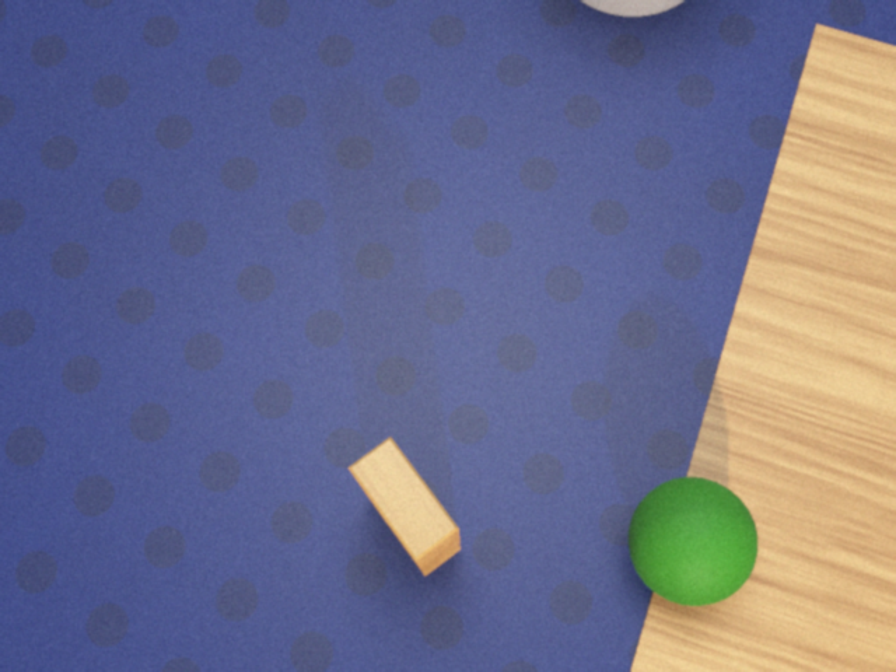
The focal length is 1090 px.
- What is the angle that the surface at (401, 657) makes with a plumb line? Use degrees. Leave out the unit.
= 90
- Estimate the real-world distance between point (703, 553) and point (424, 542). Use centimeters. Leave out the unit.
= 9.3
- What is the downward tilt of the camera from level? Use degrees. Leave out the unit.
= 74
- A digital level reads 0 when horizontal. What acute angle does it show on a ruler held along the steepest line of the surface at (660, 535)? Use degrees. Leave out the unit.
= 40
